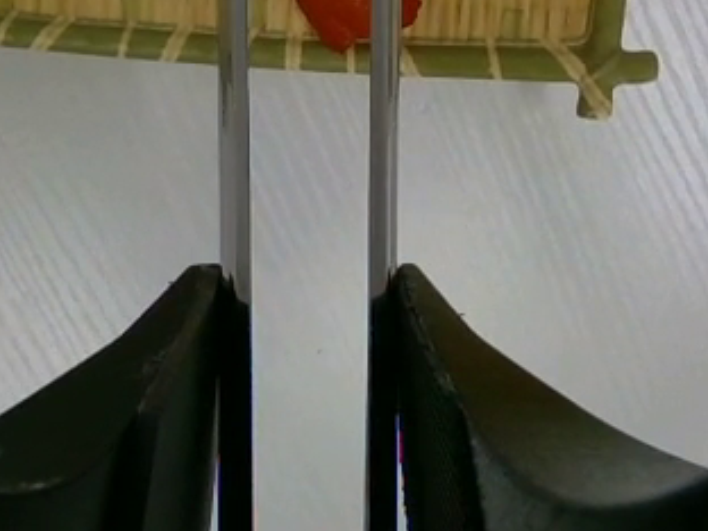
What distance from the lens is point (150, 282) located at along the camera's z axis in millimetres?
265

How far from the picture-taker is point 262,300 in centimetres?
26.8

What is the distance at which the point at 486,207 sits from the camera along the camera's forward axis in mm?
262

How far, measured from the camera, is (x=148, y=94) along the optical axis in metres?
0.248

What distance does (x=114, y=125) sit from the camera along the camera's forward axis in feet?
0.822

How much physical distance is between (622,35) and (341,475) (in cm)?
15.8

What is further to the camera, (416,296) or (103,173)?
(103,173)

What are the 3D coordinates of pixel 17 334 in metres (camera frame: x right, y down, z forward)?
(-0.104, 0.021, 0.270)

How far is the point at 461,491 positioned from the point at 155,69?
0.612 ft

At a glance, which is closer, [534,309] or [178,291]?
[178,291]

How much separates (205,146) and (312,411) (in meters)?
0.089

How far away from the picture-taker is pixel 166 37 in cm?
23.5

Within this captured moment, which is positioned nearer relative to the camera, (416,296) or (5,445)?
(5,445)

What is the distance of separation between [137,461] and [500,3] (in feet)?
0.595

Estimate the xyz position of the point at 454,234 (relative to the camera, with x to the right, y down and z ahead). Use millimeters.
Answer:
(29, -9, 264)

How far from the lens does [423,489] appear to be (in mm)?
118

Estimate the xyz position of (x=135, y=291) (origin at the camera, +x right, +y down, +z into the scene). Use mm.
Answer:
(-66, 8, 266)

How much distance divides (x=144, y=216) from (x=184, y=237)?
0.044 feet

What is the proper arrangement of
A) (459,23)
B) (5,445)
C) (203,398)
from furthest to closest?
(459,23) > (203,398) > (5,445)

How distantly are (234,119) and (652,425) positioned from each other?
159 mm

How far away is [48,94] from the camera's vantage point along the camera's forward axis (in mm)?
247

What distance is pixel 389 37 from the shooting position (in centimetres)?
22.6

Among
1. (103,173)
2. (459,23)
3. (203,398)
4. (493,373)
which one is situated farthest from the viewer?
(103,173)
